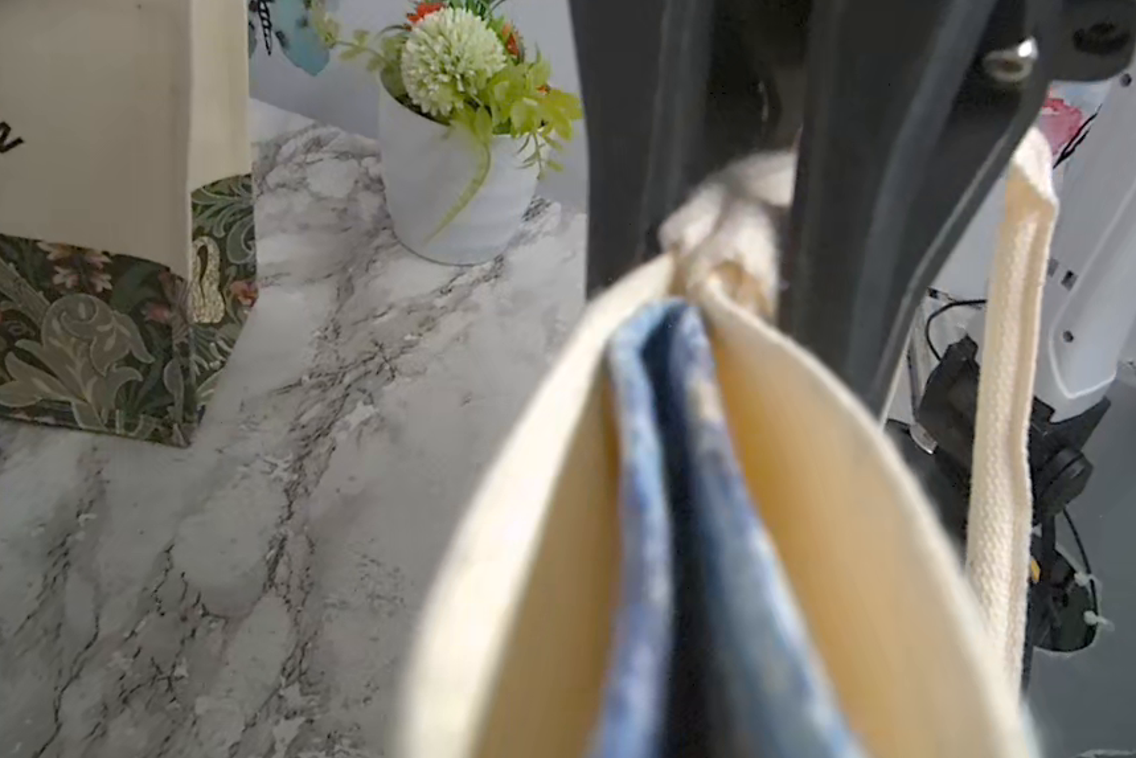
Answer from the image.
5 cm: is the flowerpot wider than that? (Y/N) Y
Depth of the flowerpot from the viewer? About 61.5 cm from the camera.
